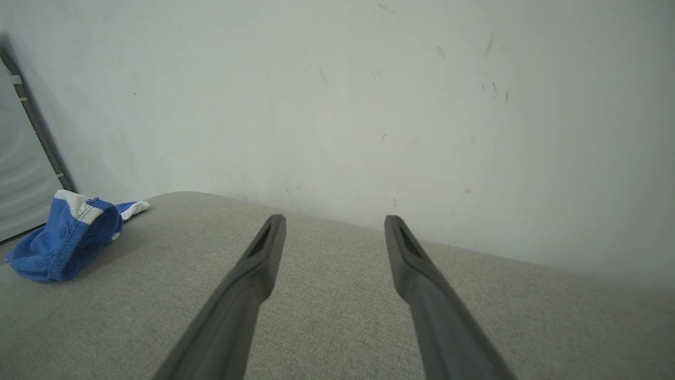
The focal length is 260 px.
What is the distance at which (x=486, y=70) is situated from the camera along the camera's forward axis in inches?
13.21

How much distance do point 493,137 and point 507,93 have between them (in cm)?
6.0

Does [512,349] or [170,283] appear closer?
[512,349]

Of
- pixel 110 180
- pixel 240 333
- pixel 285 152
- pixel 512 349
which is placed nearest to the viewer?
pixel 240 333

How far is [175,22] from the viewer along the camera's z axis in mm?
549

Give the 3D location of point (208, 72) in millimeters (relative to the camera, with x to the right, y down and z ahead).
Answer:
(-280, -253, 562)

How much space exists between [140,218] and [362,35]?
1.561 feet

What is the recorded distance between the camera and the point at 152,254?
34.9 centimetres

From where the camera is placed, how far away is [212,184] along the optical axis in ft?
2.368

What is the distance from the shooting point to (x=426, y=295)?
0.070 meters

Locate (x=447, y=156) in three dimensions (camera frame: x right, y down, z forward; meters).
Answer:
(0.174, -0.049, 0.402)

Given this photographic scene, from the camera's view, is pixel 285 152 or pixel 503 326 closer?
pixel 503 326

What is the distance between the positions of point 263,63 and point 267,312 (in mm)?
431

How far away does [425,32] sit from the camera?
35.0 cm

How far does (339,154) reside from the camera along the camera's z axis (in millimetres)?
492

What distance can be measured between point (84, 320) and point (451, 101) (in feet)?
1.688

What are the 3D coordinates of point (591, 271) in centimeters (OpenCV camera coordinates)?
(38.1, 12.4, 36.9)

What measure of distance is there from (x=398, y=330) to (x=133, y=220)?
0.456 meters

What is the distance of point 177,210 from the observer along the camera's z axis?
1.547ft

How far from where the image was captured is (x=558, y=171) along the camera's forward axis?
343 mm

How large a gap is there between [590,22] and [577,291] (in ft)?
0.998

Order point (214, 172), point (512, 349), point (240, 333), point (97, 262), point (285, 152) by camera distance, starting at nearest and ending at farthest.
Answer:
point (240, 333) → point (512, 349) → point (97, 262) → point (285, 152) → point (214, 172)

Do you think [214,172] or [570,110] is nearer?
[570,110]
